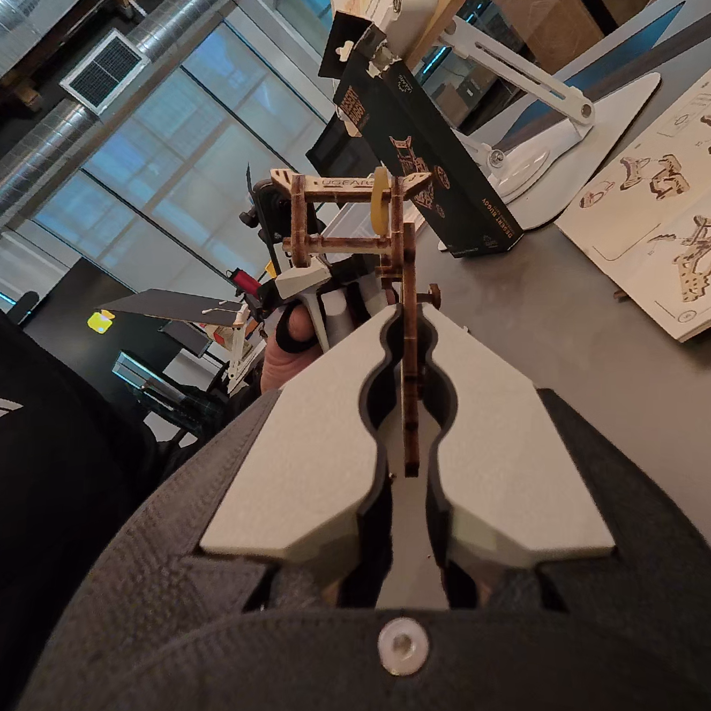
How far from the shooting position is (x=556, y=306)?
9.36 inches

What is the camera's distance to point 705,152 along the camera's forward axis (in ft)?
0.650

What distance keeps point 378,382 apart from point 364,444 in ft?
0.070

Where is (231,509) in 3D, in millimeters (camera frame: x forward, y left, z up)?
(73, 19, -24)

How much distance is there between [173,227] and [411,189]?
5550mm

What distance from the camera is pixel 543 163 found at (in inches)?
14.93

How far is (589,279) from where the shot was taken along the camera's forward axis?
22.9cm

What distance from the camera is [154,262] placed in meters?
5.129

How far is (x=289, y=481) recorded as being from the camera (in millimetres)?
76

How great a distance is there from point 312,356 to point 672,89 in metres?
0.332

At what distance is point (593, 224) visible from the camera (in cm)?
23.9

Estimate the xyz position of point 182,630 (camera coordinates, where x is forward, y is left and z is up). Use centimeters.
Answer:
(5.8, 2.1, -3.4)

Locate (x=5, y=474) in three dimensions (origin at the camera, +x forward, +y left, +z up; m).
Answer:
(0.312, 0.222, -0.076)

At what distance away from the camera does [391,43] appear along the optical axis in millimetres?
303

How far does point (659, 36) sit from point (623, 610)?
0.523 m

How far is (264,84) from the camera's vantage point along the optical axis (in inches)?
201.47
